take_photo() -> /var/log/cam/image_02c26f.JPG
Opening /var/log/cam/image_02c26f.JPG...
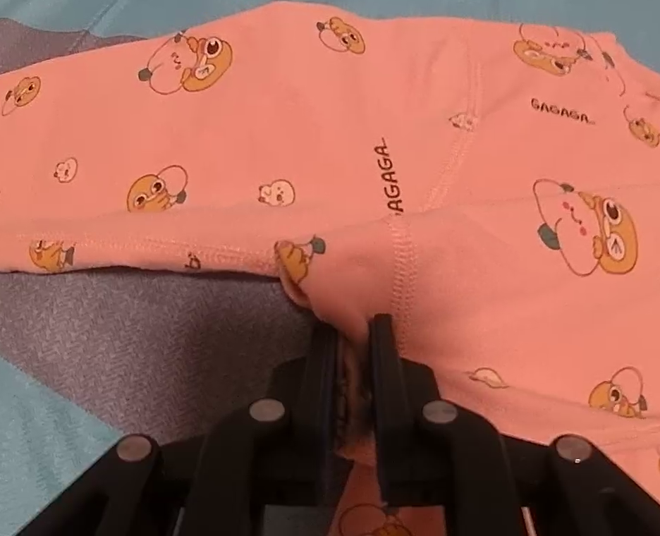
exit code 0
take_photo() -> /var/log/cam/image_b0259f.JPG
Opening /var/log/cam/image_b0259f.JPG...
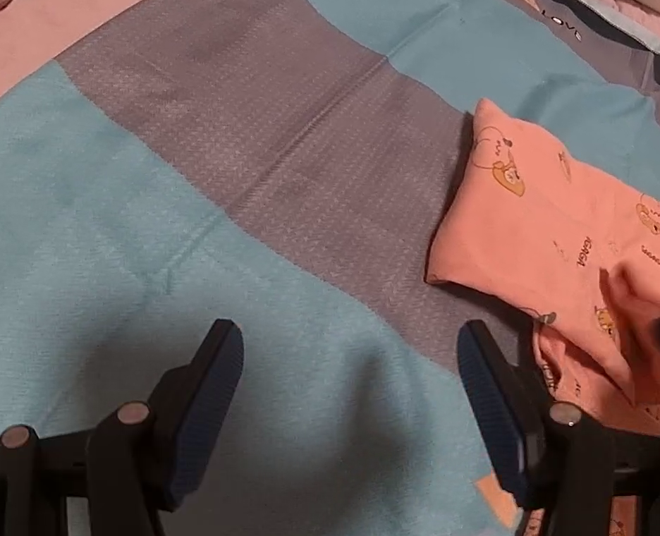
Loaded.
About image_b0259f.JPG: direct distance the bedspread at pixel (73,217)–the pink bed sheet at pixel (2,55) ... 14.4 cm
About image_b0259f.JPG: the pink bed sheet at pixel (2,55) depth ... 19.1 cm
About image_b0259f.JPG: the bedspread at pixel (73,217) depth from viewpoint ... 17.0 cm
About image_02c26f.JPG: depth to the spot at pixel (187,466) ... 6.7 cm
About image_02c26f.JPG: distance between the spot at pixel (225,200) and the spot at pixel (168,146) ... 3.8 cm
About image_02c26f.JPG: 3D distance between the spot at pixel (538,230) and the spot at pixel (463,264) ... 3.3 cm
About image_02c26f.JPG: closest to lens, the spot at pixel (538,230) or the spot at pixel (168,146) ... the spot at pixel (538,230)
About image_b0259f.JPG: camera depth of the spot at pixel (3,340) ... 14.0 cm
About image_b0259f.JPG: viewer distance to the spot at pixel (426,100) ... 26.7 cm
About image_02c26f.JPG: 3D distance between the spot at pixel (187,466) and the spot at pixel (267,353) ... 6.7 cm
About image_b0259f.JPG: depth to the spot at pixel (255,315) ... 18.0 cm
